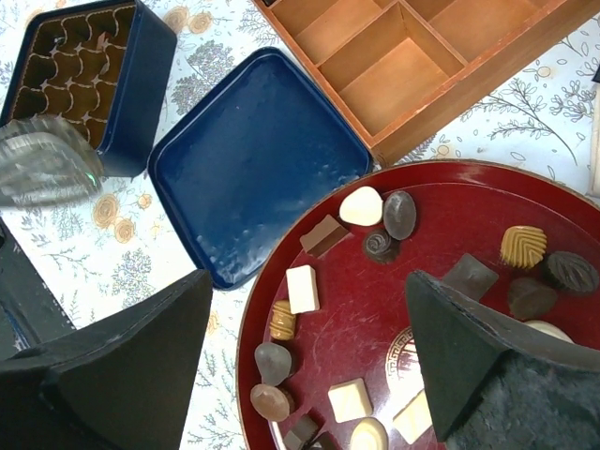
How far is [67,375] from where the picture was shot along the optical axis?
2.47 inches

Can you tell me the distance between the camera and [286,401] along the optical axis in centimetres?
30.6

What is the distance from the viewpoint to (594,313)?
252 mm

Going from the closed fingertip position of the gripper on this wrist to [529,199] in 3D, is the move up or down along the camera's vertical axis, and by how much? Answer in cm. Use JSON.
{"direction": "up", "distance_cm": 3.8}

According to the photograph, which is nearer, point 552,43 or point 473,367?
point 473,367

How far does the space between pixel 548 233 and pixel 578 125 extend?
3.33 inches

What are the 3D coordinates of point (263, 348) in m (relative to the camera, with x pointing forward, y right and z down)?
(0.322, -0.029, 0.098)

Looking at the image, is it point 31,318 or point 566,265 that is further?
point 31,318

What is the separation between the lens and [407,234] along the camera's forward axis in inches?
11.77

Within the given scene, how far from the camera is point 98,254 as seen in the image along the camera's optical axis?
1.472 feet

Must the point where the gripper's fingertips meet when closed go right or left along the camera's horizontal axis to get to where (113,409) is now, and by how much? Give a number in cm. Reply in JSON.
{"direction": "left", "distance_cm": 3.8}

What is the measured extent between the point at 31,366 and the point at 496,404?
3.19 inches

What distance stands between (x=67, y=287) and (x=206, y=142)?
228 mm

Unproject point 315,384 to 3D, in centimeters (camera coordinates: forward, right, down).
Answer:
(31.6, 1.2, 12.6)

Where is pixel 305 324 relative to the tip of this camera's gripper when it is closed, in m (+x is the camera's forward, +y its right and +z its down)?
(0.182, 0.001, 0.062)

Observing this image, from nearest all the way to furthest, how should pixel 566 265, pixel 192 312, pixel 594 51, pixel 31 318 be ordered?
pixel 192 312, pixel 566 265, pixel 594 51, pixel 31 318

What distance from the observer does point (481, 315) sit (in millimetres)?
96

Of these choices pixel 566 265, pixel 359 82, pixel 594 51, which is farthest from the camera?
pixel 359 82

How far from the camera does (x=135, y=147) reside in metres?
0.43

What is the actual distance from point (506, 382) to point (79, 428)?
74 millimetres

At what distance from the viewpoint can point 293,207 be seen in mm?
362

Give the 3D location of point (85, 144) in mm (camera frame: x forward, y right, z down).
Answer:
(218, -114, -43)

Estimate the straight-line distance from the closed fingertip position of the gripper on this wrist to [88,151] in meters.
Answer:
0.15

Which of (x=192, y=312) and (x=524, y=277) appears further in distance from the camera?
(x=524, y=277)

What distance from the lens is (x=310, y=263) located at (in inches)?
13.39

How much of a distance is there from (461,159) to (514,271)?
8.7 centimetres

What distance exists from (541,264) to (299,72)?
0.869ft
